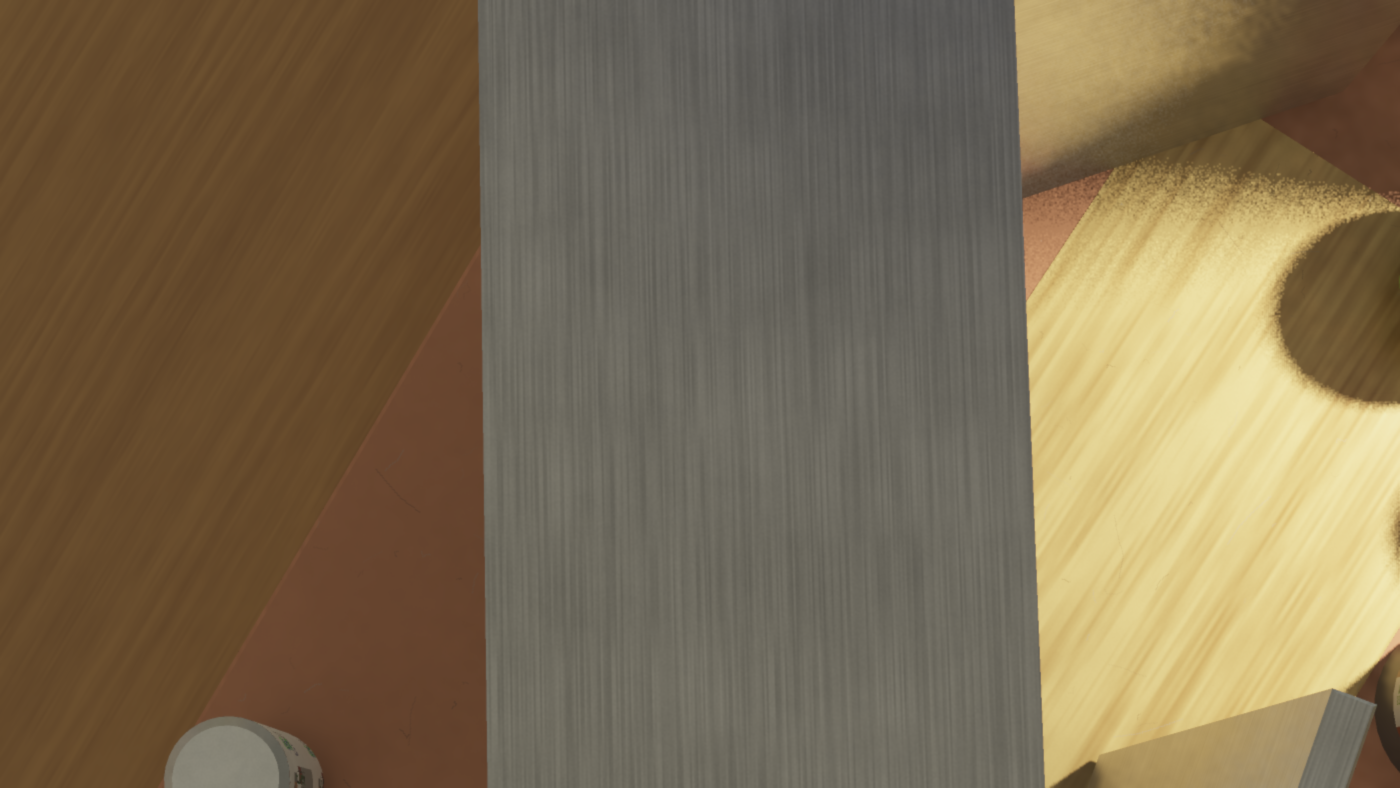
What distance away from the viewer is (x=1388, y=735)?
1.429 m

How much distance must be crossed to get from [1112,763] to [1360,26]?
1.116ft

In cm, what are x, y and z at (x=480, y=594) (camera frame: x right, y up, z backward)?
(-10.2, -9.4, -145.6)

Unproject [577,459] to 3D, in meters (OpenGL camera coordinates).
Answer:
(-0.037, -0.020, -0.930)

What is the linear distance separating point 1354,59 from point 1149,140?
9.9 centimetres

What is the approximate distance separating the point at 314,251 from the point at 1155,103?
0.895m

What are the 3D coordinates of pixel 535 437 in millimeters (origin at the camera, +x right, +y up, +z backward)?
(-49, -13, -931)

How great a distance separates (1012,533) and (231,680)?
0.615m

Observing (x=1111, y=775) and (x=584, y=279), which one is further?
(x=1111, y=775)

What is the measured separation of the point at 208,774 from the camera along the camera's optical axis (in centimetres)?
131.0

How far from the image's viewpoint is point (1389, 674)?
1431 mm

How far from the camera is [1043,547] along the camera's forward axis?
1.461 metres

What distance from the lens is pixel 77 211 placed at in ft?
6.993

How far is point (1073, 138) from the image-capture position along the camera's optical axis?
137.7cm

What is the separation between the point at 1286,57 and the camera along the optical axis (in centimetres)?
136.0

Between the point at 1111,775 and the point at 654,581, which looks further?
the point at 1111,775

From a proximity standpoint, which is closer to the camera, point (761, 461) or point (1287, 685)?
point (761, 461)

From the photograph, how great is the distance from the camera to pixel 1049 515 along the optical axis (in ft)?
4.800

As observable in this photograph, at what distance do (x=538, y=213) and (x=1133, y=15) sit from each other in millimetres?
329

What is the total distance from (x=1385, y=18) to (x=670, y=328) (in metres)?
0.533

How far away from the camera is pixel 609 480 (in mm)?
929
